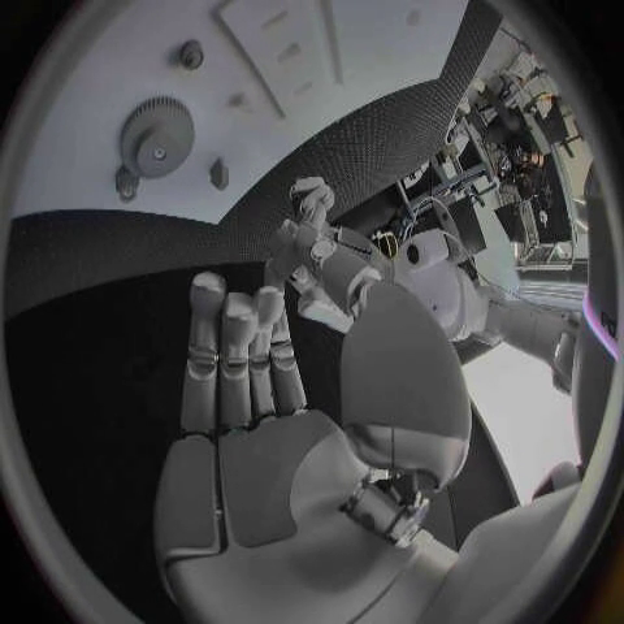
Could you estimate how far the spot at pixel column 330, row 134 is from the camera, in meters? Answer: 0.196 meters
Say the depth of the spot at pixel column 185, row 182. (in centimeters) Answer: 14.1 centimeters
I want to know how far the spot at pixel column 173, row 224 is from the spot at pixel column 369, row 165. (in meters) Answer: 0.385 meters
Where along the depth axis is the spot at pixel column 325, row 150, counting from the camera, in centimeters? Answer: 22.5 centimeters
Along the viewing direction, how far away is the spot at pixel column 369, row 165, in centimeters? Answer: 32.4 centimeters
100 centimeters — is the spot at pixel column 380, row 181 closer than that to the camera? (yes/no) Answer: Yes
